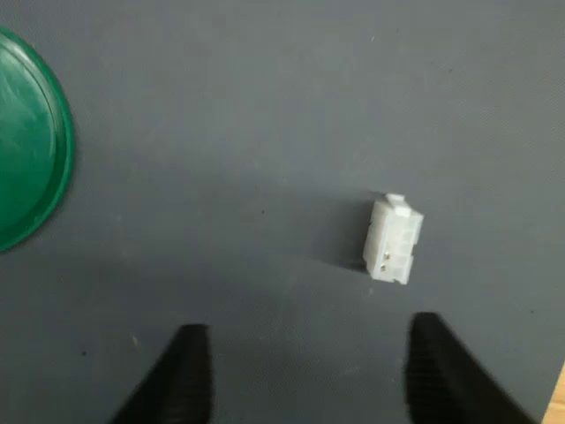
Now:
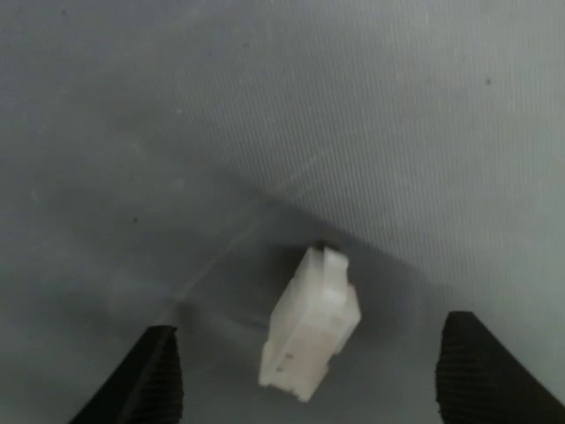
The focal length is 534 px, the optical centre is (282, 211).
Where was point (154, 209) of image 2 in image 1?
[273, 203]
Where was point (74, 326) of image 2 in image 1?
[235, 303]
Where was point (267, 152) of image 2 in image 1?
[335, 146]
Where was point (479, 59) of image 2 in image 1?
[445, 57]
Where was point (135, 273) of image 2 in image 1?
[269, 252]
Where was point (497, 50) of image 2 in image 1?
[454, 49]
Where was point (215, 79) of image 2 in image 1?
[295, 110]
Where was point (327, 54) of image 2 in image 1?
[357, 77]
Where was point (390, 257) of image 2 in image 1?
[431, 195]
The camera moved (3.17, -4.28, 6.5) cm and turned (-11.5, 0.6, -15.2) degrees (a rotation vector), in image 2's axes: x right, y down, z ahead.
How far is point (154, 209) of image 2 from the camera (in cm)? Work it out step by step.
Same point in image 1: (273, 203)
Lens distortion: small
Corrected for the turn = (273, 203) rotated by (11.5, -0.6, 15.2) degrees = (284, 92)
Parallax in x = 284 - 154 = 130 px
Pixels from centre = 284 - 282 = 2 px
Depth = (focal length * move right - pixels from centre * move ahead) / parallax = (534 * 3.17 - 2 * 6.5) / 130 = (1692.78 - 13) / 130 = 1679.78 / 130 = 12.9 cm
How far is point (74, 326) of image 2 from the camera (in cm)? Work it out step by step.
Same point in image 1: (235, 303)
Lens distortion: small
Corrected for the turn = (235, 303) rotated by (11.5, -0.6, 15.2) degrees = (222, 180)
Parallax in x = 222 - 74 = 148 px
Pixels from centre = 222 - 282 = -60 px
Depth = (focal length * move right - pixels from centre * move ahead) / parallax = (534 * 3.17 - (-60) * 6.5) / 148 = (1692.78 - (-390)) / 148 = 2082.78 / 148 = 14.1 cm
